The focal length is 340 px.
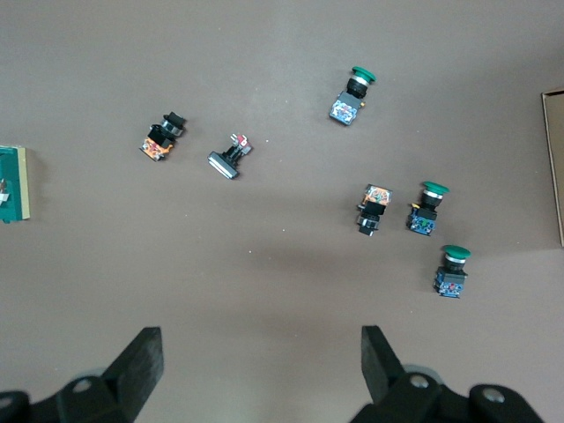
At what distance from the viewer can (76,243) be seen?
58.9 cm

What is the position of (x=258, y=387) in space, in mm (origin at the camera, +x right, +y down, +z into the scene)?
(-47, 319, 619)

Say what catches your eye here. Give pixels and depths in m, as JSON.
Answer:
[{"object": "switch", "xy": [238, 154], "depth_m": 0.522}]

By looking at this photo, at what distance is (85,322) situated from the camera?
2.027 feet

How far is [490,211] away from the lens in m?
0.532

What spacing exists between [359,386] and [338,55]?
0.556m

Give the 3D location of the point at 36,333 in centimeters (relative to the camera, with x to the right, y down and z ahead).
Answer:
(-46.2, 22.6, 62.9)

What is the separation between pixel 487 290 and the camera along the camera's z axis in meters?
0.556

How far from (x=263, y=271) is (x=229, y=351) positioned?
165mm

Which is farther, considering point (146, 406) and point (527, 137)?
point (146, 406)

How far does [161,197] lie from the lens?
0.562 metres

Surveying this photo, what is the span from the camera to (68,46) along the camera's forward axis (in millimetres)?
525

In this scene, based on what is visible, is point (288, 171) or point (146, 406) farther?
point (146, 406)

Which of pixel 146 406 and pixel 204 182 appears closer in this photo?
pixel 204 182

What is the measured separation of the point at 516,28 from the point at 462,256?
0.335 metres

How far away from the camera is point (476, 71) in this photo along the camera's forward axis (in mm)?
495

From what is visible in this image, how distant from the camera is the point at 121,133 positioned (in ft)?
1.791

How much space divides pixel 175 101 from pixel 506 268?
591 mm
